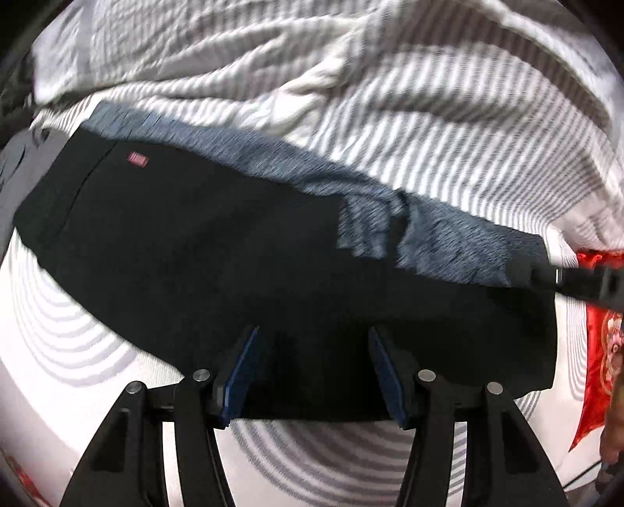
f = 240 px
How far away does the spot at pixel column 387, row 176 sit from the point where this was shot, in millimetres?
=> approximately 215 millimetres
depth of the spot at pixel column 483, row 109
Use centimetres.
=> approximately 15.7 centimetres
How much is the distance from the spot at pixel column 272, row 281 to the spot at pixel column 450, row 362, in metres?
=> approximately 0.129 metres
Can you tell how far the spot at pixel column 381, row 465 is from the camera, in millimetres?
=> approximately 117 millimetres
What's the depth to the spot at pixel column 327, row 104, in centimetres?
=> approximately 20.6 centimetres
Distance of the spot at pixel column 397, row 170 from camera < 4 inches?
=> no
